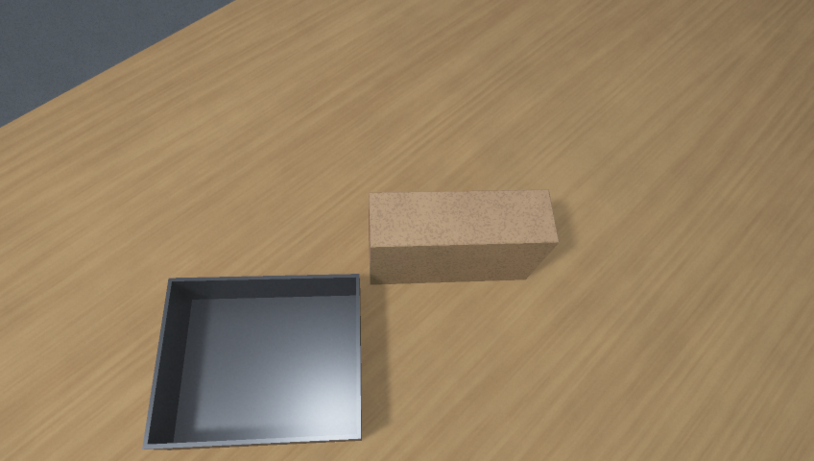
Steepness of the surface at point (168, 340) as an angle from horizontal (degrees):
90°
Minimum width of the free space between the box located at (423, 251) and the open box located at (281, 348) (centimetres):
1.0 cm
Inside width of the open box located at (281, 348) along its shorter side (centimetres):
10.7 cm
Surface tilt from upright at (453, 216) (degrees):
90°
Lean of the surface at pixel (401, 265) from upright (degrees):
0°
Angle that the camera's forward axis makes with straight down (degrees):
25°
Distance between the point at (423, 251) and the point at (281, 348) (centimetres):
13.8 cm
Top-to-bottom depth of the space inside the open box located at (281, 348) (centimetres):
4.5 cm
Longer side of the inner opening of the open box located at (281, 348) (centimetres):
13.1 cm
